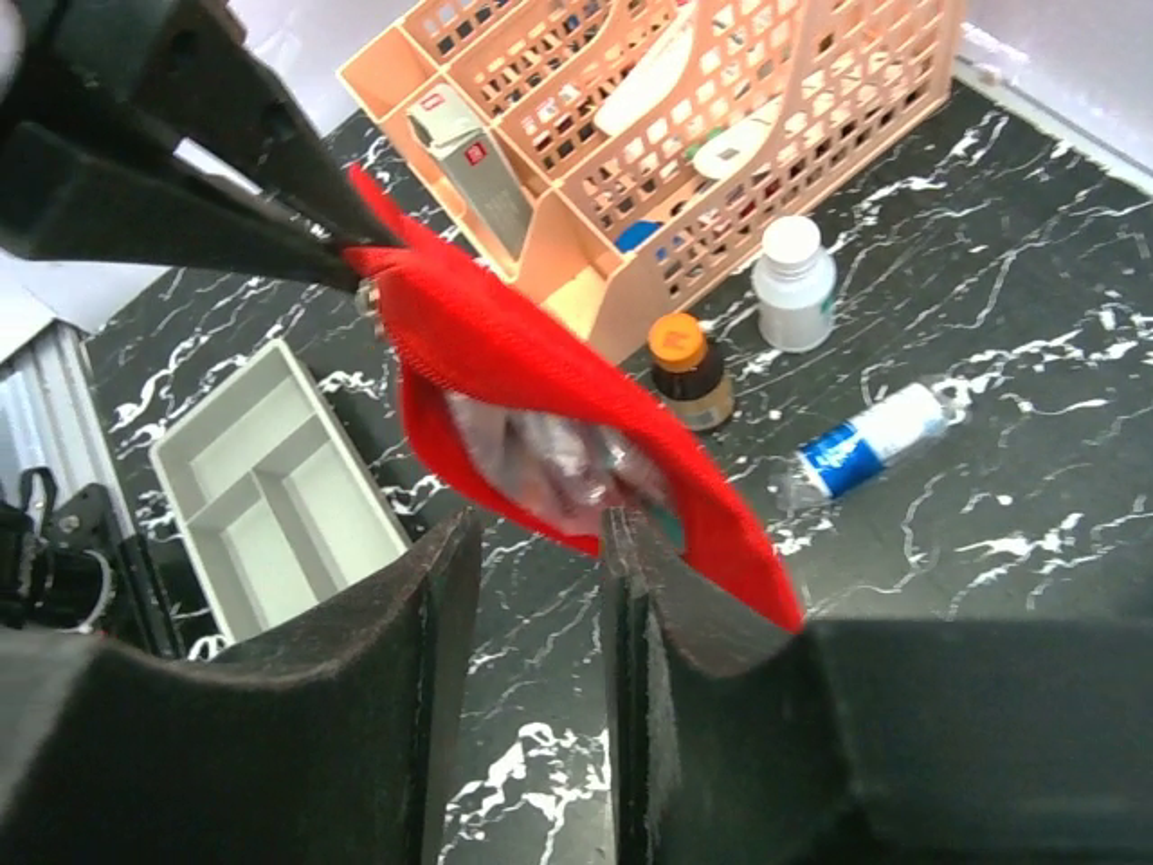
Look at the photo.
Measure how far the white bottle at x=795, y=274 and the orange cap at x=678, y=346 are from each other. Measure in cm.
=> 7.7 cm
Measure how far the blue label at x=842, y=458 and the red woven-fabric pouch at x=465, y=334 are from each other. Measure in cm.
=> 29.9 cm
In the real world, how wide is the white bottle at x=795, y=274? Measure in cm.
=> Looks like 4.5 cm.
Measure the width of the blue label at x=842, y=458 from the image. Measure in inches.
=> Close to 1.3 in.
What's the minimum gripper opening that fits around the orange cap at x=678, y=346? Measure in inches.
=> Around 1.2 in across.
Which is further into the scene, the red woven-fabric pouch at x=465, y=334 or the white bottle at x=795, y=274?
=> It's the white bottle.
